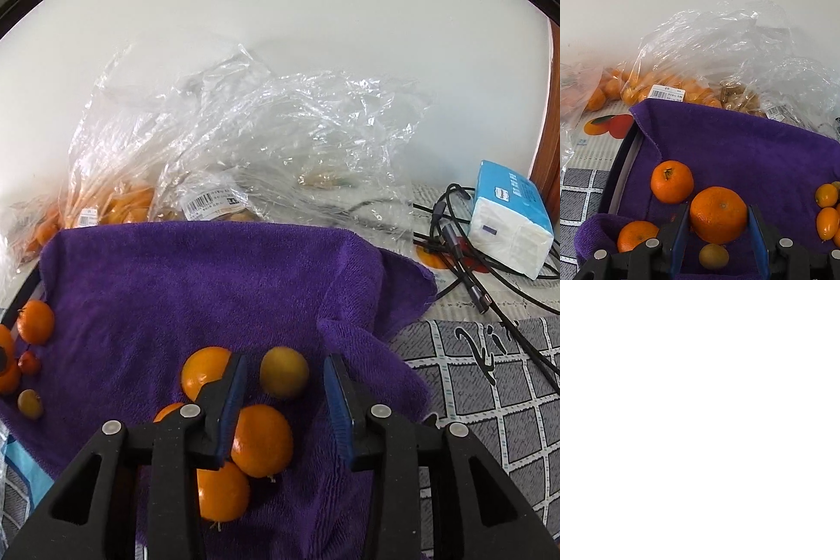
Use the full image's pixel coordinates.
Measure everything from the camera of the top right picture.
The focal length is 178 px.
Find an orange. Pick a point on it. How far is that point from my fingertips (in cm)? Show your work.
Where the fingertips would meet: at (718, 210), depth ≈ 13.1 cm
Orange: at (718, 214), depth ≈ 10.4 cm
Forward = object depth - fingertip depth = 10.4 - 13.1 = -2.7 cm
Right of the fingertips ≈ 0.0 cm
Down from the fingertips ≈ -0.5 cm
Straight-line distance = √(forward² + right² + down²) = √((-2.7)² + 0.0² + (-0.5)²) = 2.7 cm
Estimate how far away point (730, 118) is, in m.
0.236
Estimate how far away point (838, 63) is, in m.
0.317
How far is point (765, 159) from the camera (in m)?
0.241
